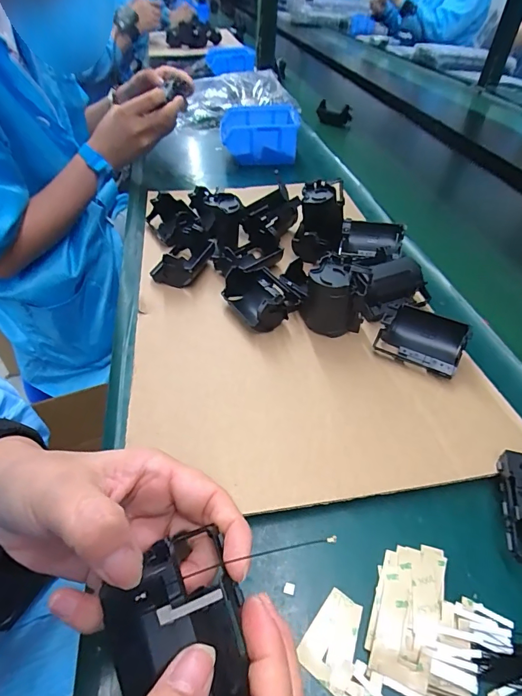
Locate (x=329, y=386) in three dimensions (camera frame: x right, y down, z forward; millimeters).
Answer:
(58, 32, 336)

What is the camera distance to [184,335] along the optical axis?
389 mm

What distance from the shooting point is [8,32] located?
1.877 ft

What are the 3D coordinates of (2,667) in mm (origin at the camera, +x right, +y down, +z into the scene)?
(-167, 206, 256)

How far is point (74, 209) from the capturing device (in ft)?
2.297

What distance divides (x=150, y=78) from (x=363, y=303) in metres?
0.557

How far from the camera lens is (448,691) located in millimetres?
199

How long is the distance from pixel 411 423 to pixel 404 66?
179.5 centimetres

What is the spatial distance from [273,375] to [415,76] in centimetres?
164.5

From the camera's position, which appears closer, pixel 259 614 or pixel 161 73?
pixel 259 614

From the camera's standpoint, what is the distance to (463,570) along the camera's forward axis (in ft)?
0.791

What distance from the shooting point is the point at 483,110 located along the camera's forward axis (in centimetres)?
117.6

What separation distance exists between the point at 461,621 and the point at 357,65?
2.034 m

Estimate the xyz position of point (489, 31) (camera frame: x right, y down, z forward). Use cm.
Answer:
(85.4, -118.6, 148.6)

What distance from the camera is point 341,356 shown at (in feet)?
1.201

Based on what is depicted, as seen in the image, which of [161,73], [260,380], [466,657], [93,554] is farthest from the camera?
[161,73]

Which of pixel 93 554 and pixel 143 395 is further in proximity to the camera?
pixel 143 395

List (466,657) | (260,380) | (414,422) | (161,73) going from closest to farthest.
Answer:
(466,657)
(414,422)
(260,380)
(161,73)

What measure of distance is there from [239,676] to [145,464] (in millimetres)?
93

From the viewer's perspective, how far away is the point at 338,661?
208 mm

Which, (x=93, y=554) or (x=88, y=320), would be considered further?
(x=88, y=320)

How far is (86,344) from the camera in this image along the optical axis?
2.594 feet

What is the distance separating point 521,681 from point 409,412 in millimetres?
166
